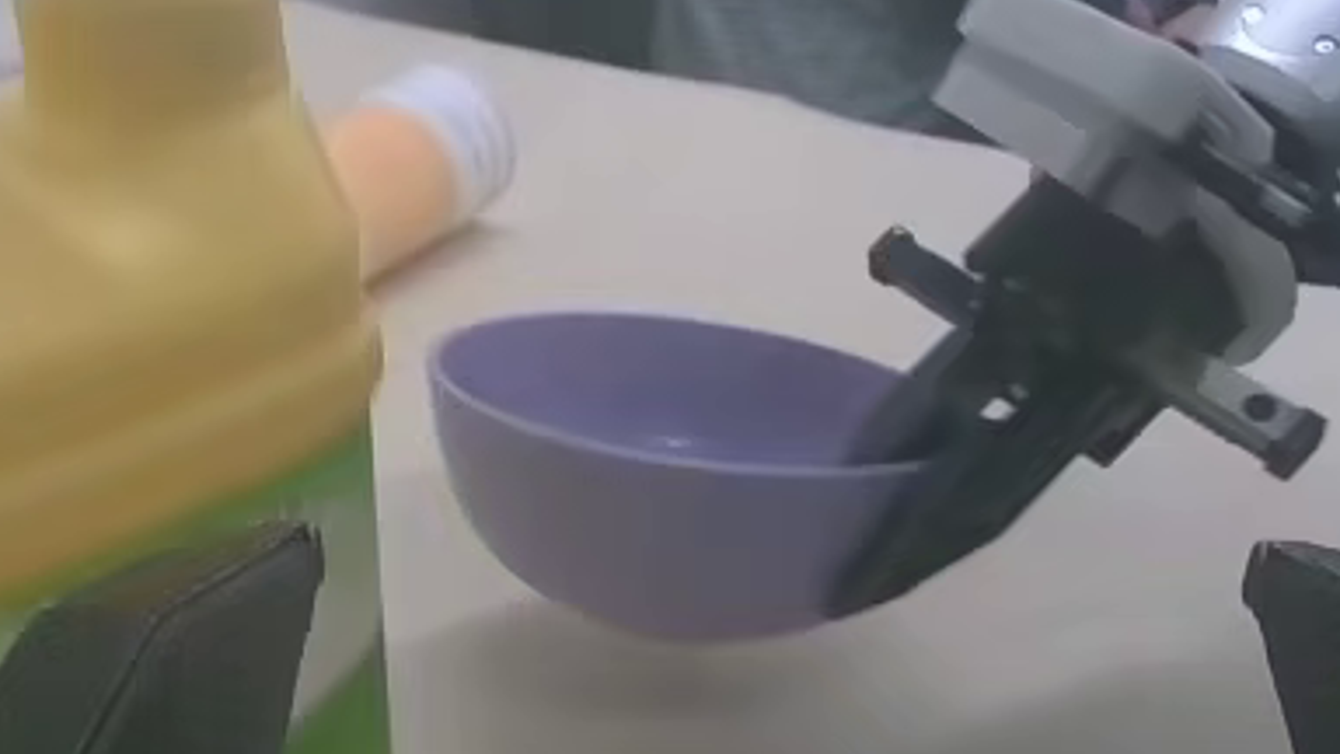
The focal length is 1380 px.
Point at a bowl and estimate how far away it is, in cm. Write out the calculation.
Pixel: (643, 466)
Opposite edges: (451, 478), (909, 478)
Size in the image = 909 - 451 = 458 px
Real size ≈ 9.8 cm
Depth = focal length · real size / size in the image = 1380 · 9.8 / 458 = 29.5 cm
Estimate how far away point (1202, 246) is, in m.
0.281
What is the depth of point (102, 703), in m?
0.068
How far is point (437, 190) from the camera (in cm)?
59.7
